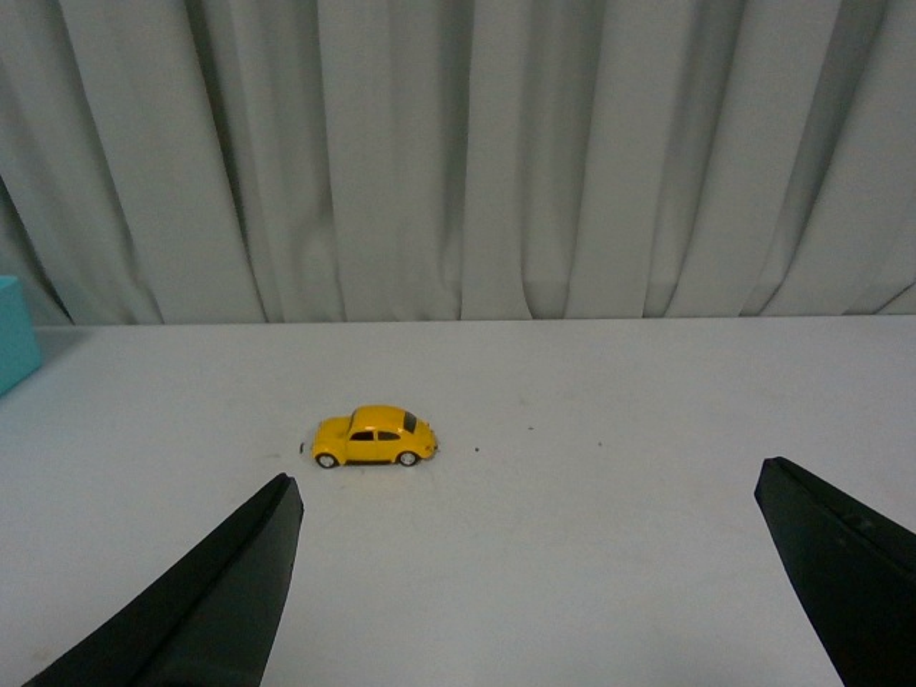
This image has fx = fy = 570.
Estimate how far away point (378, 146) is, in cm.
55.6
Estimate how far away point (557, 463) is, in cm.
49.6
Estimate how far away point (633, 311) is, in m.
0.661
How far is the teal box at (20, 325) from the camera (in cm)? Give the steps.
Physical span ≈ 10.4 cm
Endpoints: (20, 285), (20, 379)
Span in pixels = 379 - 285 = 94 px
Distance = focal length · physical span / span in pixels = 570 · 10.4 / 94 = 63.1 cm
